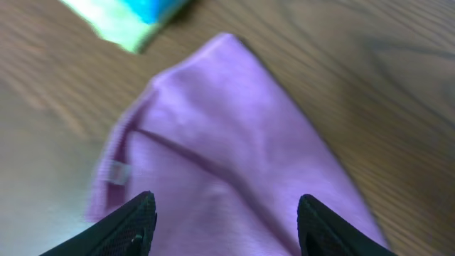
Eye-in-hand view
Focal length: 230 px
(1) Assuming x increases rightward, does the green cloth near (119, 27) have a smaller x-coordinate than the image's centre pixel?
Solution: Yes
(2) After a vertical cut through the gripper's center, which piece, right or left, should I keep to get rid of the small white tag near (121, 169)?
Solution: Right
(3) Should the camera swing left or right to bring the small white tag near (121, 169) toward the centre of the view?
Solution: Left
(4) If the green cloth near (119, 27) were pushed to the right in the image, would it end up nearer the photo's centre?
Solution: Yes
